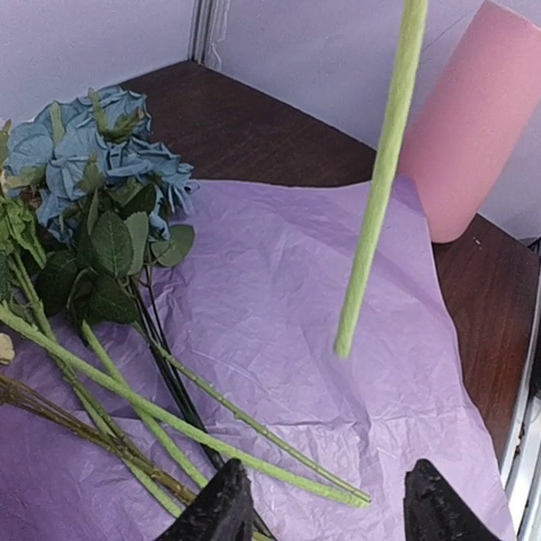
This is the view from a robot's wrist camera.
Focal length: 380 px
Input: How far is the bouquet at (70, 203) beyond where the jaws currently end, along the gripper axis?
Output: 18.5 cm
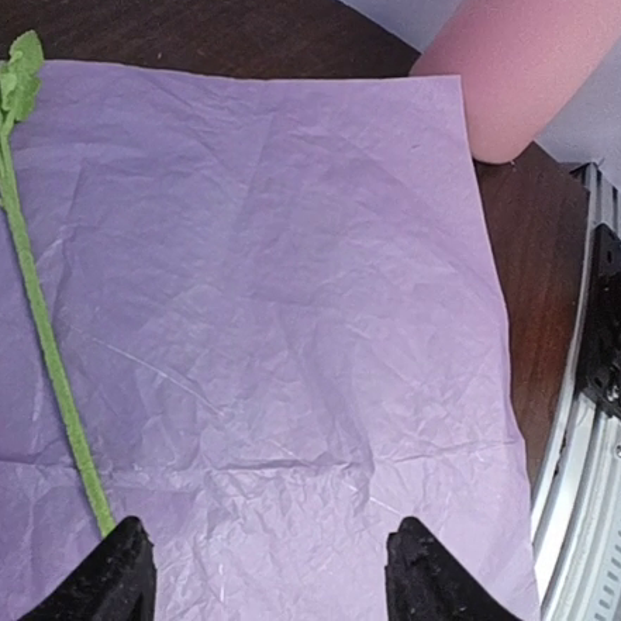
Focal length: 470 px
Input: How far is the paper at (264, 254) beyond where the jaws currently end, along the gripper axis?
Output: 18.8 cm
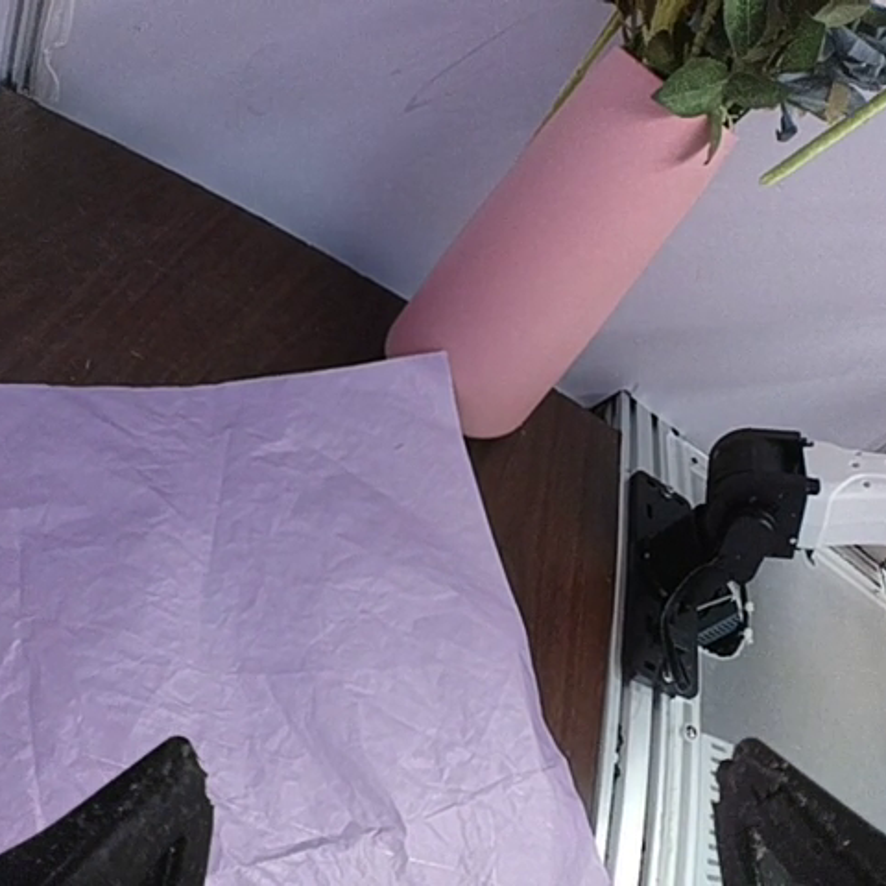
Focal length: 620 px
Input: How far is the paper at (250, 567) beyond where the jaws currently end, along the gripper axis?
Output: 19.4 cm
